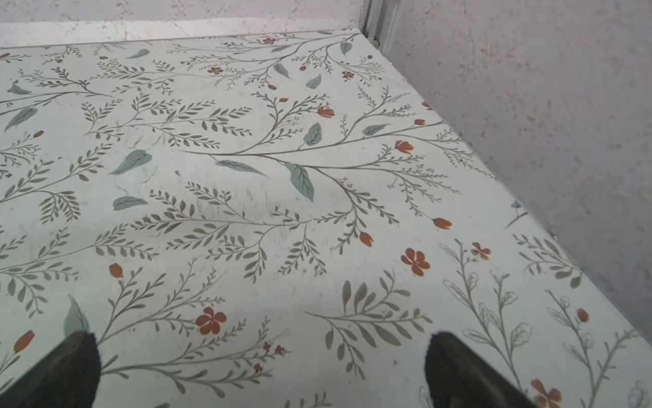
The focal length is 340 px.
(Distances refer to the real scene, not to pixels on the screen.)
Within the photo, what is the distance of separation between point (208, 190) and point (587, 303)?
0.782 ft

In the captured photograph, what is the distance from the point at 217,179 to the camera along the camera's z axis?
244mm

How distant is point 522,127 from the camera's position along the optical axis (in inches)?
13.41

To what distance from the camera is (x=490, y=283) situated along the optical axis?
0.761ft

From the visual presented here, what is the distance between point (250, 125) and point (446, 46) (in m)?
0.254

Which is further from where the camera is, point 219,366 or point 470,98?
point 470,98

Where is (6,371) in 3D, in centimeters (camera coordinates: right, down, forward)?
(-15.0, 7.4, 14.7)

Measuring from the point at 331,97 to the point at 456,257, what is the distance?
17.8 centimetres

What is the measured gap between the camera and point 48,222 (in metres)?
0.196

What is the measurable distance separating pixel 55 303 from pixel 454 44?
16.54 inches

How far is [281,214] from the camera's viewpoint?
0.769 feet

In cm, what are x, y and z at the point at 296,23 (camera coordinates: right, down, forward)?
(-4.3, -24.0, 46.2)

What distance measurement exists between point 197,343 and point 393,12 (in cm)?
44.6

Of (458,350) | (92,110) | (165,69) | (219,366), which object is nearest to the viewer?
(458,350)

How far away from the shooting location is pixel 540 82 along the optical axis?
0.317 m

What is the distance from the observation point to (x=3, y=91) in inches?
10.34

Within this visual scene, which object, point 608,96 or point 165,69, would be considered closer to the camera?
point 608,96

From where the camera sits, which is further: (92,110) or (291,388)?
(92,110)

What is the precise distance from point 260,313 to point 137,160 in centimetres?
14.6

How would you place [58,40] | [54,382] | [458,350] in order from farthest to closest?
[58,40] > [458,350] > [54,382]

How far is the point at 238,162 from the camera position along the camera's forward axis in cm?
25.9

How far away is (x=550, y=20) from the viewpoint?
29.8 centimetres

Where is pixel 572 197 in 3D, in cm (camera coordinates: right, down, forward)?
(19.1, -0.9, 31.4)
